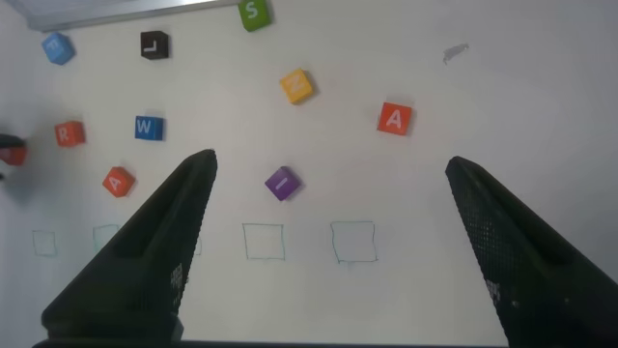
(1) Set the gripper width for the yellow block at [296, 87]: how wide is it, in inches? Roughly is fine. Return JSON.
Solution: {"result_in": 1}
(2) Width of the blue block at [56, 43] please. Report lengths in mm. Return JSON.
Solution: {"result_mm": 35}
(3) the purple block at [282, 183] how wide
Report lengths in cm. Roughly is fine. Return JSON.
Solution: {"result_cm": 3}
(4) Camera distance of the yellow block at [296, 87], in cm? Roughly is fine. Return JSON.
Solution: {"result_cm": 35}
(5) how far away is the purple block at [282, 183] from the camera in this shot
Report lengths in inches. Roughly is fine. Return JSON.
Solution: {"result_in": 14}
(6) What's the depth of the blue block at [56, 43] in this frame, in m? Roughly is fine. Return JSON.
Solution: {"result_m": 0.42}
